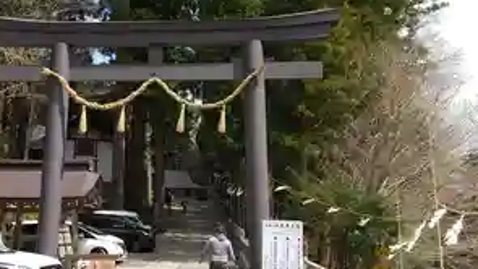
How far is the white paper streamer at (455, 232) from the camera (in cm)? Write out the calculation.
Edges: (460, 215), (448, 246)
Actual size ~ 41.0 cm
Apparent size = sqrt((460 - 448)**2 + (246 - 215)**2) = 33 px
Focal length ~ 780 px
Distance from the camera = focal length * actual size / apparent size = 780 * 41.0 / 33 = 969.1 cm
